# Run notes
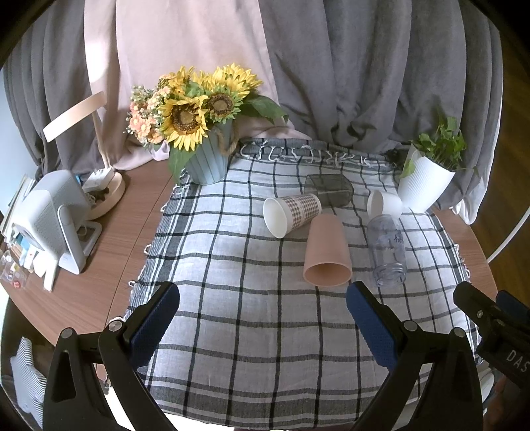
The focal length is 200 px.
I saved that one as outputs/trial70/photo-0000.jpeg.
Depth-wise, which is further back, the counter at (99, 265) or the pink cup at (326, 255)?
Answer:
The counter.
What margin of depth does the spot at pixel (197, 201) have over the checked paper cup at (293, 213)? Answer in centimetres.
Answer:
Around 9.9 cm.
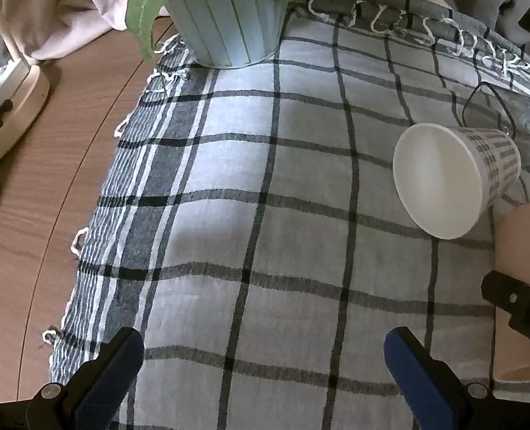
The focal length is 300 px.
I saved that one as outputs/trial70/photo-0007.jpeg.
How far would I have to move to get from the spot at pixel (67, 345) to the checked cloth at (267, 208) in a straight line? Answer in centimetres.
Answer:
Around 17.1 cm.
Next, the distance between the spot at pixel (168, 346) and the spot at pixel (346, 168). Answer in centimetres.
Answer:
Around 16.9 cm.
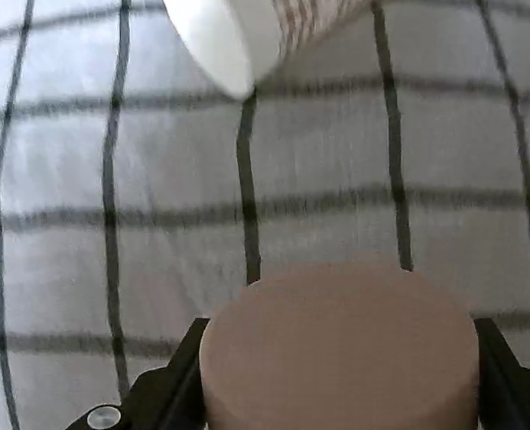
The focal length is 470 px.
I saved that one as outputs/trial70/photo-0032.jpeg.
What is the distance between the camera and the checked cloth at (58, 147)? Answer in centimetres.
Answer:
Around 20.0 cm.
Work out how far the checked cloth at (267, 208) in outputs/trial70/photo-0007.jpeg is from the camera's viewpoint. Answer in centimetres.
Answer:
Around 19.3 cm.
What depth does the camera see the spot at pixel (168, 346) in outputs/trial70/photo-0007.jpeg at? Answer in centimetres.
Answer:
Around 15.7 cm.
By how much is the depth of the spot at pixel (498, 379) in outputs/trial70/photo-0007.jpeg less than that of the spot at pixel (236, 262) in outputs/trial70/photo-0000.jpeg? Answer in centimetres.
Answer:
20.5 cm.
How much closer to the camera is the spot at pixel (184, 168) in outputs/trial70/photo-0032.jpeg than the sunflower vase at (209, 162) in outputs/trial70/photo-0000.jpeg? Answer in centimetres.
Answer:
22.8 cm.
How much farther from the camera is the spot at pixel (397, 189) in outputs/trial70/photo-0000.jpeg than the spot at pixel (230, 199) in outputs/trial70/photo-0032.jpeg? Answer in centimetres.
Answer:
28.7 cm.
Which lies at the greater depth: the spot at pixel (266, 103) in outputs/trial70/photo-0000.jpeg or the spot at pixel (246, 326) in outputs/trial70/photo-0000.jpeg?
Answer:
The spot at pixel (266, 103) in outputs/trial70/photo-0000.jpeg.
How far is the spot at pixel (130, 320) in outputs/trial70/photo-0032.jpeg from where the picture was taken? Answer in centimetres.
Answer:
Around 18.4 cm.
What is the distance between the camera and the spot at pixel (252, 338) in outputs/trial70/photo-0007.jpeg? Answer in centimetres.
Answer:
Around 15.8 cm.
